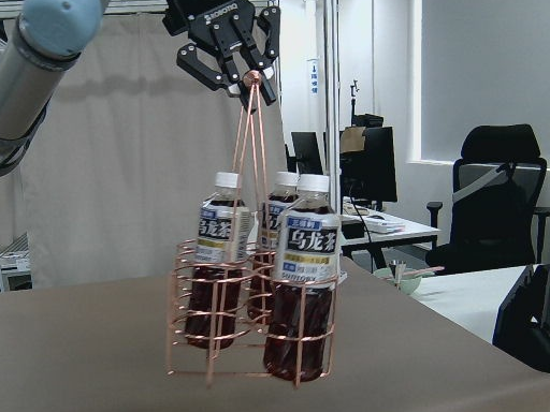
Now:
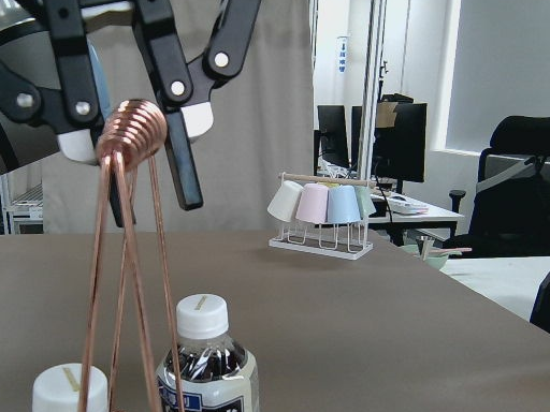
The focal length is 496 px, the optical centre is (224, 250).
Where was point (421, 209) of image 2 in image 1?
[398, 227]
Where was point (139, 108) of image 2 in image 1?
moved
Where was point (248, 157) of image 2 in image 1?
hidden
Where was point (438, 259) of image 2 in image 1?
[412, 280]
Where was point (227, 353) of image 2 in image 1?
moved
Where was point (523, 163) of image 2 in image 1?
[495, 171]
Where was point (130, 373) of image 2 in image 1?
out of view
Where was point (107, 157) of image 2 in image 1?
moved
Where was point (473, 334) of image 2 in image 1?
[437, 362]
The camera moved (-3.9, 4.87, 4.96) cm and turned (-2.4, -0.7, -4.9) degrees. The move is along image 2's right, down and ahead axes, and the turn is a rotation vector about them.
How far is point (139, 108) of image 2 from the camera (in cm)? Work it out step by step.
Same point in image 1: it moved, so can't triangulate
Depth by eye ≈ 17.2 cm
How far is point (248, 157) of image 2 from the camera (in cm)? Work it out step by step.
Same point in image 1: hidden, so can't triangulate
Depth by eye ≈ 196.5 cm
